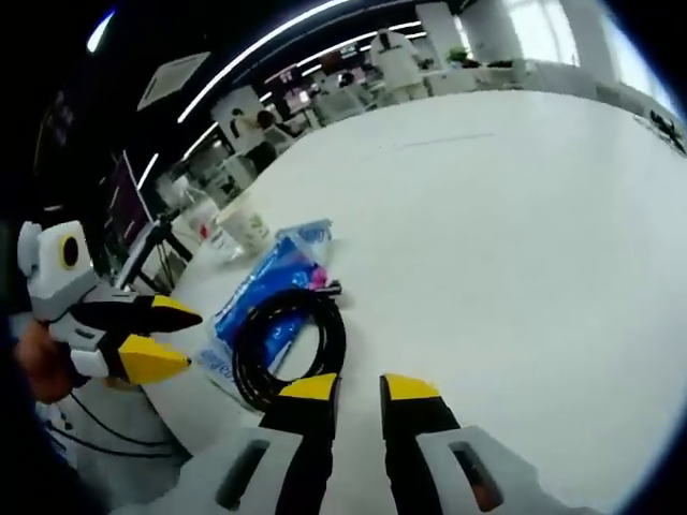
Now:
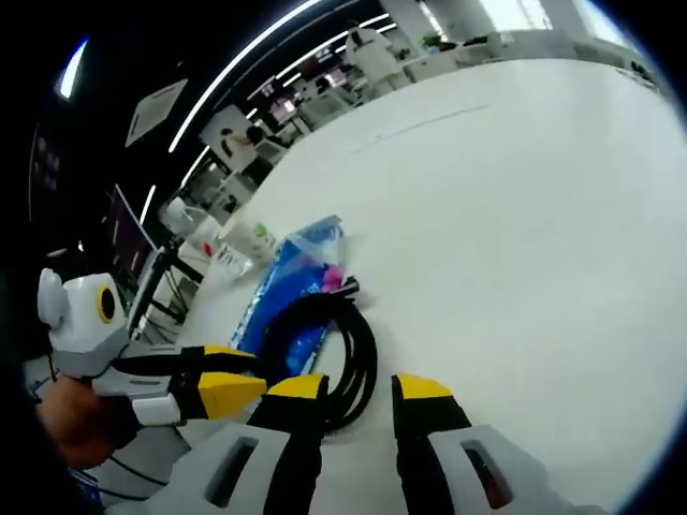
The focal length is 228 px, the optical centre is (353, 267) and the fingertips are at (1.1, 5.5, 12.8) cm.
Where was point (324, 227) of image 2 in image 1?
[315, 228]
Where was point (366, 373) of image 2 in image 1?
[334, 366]
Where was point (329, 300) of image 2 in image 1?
[309, 296]
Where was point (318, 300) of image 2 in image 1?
[300, 295]
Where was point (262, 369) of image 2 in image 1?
[241, 349]
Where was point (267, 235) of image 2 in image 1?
[262, 226]
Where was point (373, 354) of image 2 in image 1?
[342, 349]
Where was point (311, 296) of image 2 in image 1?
[296, 290]
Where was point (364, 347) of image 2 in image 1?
[335, 342]
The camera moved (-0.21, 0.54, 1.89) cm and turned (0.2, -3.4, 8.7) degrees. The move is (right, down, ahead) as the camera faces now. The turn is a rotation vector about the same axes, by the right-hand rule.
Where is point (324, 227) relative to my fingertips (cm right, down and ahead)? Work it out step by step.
In image 1: (315, 228)
Lens distortion: small
Corrected for the turn = (315, 228) rotated by (-0.2, 3.4, -8.7) degrees = (323, 234)
Parallax in y = 234 - 227 = 7 px, too small to triangulate
Depth: about 23.8 cm
Right of the camera = (x - centre x) * depth / focal length = (324 - 353) * 23.8 / 228 = -3.0 cm
Down from the camera = (y - centre y) * depth / focal length = (227 - 267) * 23.8 / 228 = -4.2 cm
Offset = (right, down, depth) - fingertips = (-3.0, -4.2, 23.8) - (1.1, 5.5, 12.8) = (-4.1, -9.7, 11.0) cm
Between the fingers? no
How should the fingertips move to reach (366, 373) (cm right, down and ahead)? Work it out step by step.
In image 1: (334, 366)
Lens distortion: small
Corrected for the turn = (334, 366) rotated by (-0.2, 3.4, -8.7) degrees = (363, 368)
Parallax in y = 368 - 373 = -5 px, too small to triangulate
Depth: about 13.3 cm
Right of the camera: about 0.8 cm
Down from the camera: about 6.7 cm
Offset = (right, down, depth) - fingertips = (0.8, 6.7, 13.3) - (1.1, 5.5, 12.8) = (-0.3, 1.2, 0.5) cm
Between the fingers? maybe
